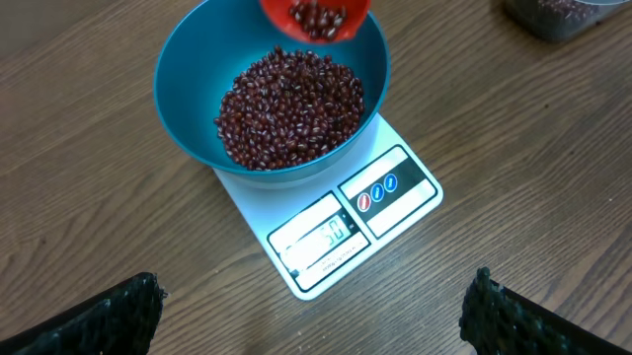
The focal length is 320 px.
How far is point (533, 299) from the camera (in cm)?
25.1
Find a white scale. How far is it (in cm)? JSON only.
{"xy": [326, 220], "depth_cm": 26.7}
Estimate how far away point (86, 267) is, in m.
0.289
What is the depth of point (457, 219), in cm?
27.7
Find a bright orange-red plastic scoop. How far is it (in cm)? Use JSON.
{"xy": [283, 19], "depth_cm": 20.4}
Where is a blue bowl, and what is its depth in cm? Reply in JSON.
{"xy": [224, 35], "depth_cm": 27.3}
